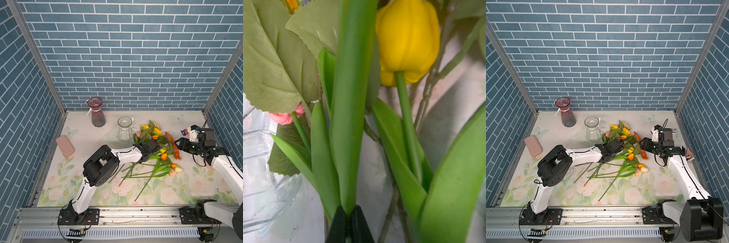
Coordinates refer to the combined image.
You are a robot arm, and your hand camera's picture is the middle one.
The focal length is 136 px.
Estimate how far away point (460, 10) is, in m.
0.067
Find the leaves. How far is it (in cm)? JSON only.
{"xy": [263, 62], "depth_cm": 10.1}
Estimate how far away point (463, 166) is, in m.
0.061
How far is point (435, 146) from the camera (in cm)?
7.9
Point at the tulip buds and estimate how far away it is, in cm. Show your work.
Pixel: (407, 39)
Edges: (378, 44), (440, 38)
Size in the image = √((440 - 378)² + (44 - 38)²) = 62 px
Real size ≈ 3.1 cm
Depth = focal length × real size / size in the image = 136 × 3.1 / 62 = 6.8 cm
